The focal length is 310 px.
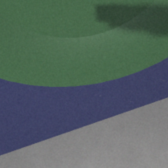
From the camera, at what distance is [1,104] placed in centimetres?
32.2

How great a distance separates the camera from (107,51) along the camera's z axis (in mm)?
262

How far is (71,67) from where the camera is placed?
0.268 m

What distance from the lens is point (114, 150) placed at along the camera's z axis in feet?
2.246

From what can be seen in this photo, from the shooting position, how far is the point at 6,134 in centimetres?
37.5

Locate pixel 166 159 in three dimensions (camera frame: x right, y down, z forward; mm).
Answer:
(167, 154, 627)

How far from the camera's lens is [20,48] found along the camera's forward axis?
0.805 ft

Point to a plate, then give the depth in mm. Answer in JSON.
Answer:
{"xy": [62, 10], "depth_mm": 228}

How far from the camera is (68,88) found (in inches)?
12.36

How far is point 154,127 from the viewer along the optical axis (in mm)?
671
